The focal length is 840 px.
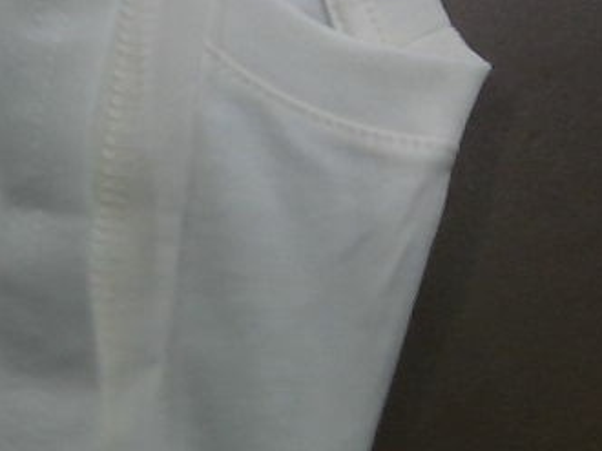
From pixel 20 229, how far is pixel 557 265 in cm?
12.4

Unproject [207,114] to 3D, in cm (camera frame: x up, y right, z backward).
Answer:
(2.5, -2.1, -19.2)

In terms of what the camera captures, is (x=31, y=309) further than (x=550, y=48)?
No

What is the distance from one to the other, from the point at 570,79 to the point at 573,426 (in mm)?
84

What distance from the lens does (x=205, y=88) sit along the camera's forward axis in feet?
0.63

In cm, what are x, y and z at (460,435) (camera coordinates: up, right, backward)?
(-4.8, 3.7, -19.8)

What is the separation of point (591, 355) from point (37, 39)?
0.15 metres

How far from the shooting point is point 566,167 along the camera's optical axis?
20.5cm

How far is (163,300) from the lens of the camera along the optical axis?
187 millimetres

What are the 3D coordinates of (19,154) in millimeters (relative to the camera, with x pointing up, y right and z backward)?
(16, -62, -186)

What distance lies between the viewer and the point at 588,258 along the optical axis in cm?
20.5

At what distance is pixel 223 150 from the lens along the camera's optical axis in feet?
0.63

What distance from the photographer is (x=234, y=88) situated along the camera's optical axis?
19.3 centimetres

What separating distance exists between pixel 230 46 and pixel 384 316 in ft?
0.23

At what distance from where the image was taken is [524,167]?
8.03 inches

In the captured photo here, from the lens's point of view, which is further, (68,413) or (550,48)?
(550,48)

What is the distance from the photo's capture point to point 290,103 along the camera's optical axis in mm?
195

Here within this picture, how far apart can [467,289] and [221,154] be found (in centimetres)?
6.6

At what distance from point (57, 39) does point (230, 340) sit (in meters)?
0.08

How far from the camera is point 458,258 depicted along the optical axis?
200mm
